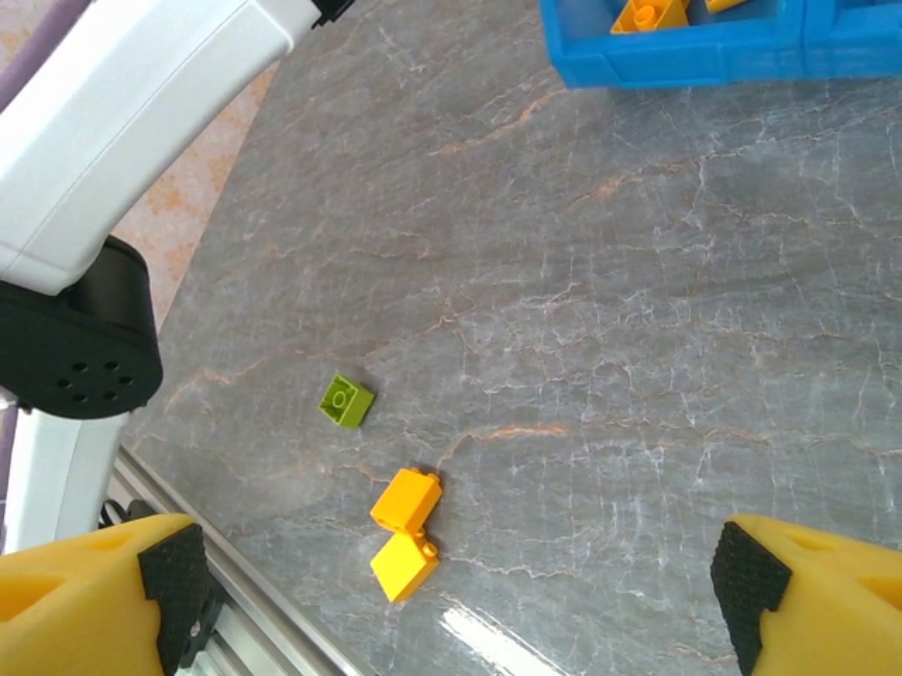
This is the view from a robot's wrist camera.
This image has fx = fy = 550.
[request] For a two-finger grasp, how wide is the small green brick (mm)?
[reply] 38 millimeters
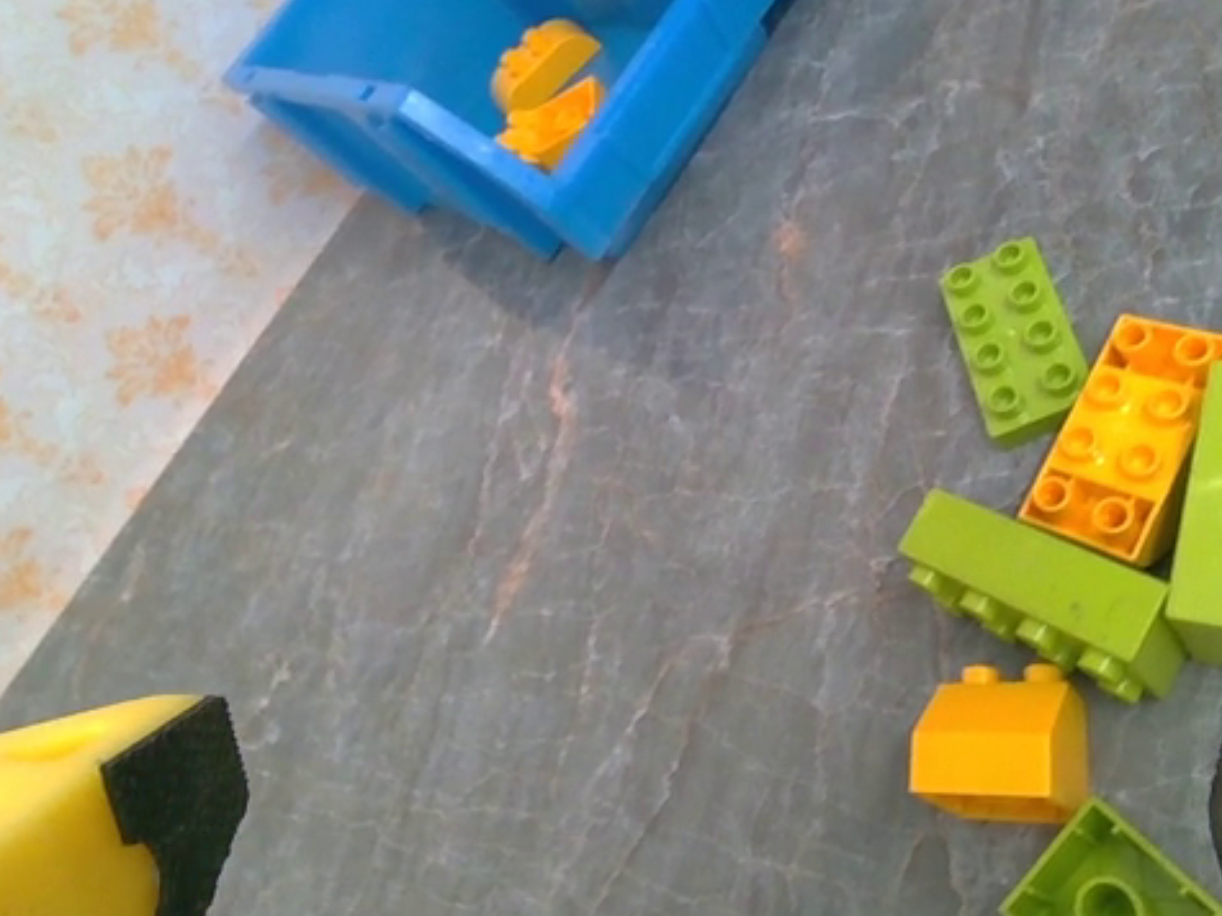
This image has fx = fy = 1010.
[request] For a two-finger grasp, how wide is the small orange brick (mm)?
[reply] 42 millimeters
